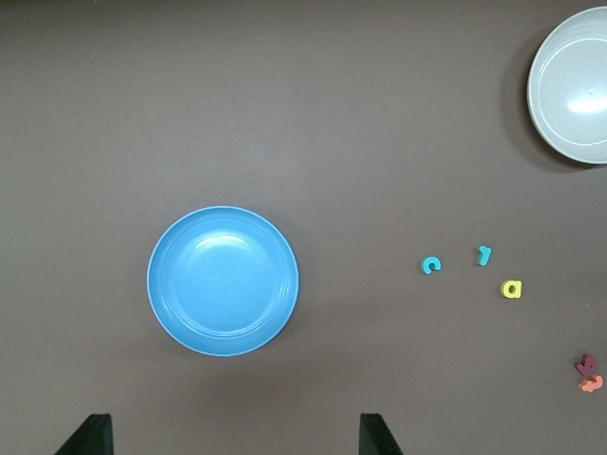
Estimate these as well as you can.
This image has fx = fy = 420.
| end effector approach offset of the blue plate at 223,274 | 40.6 centimeters |
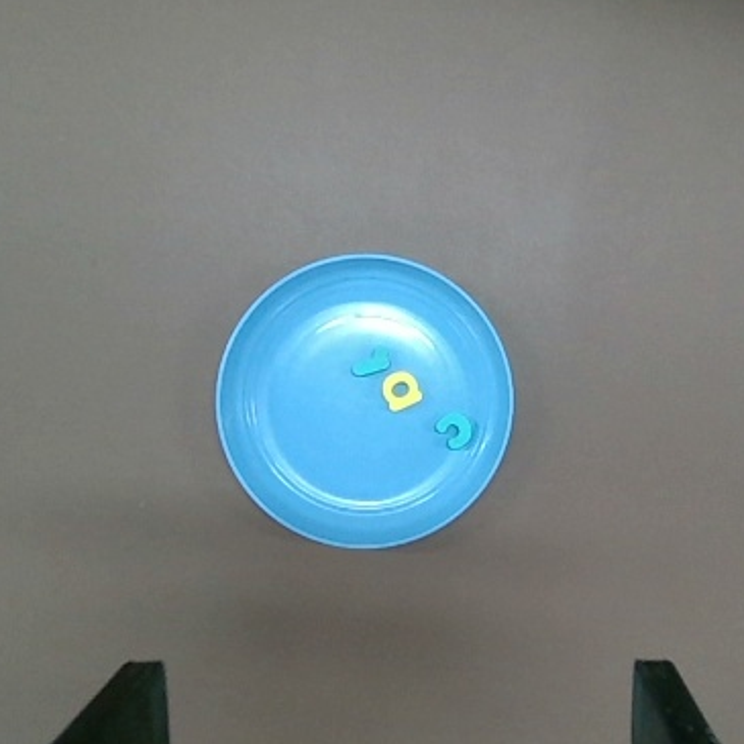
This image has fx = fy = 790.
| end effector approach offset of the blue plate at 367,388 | 38.8 centimeters |
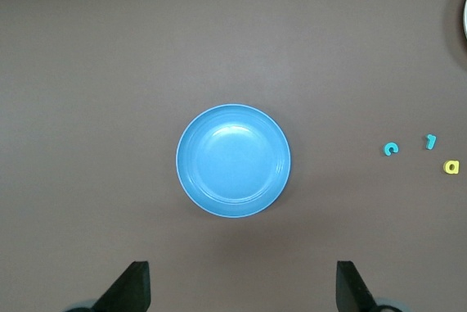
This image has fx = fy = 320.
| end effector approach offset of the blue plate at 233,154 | 40.6 centimeters |
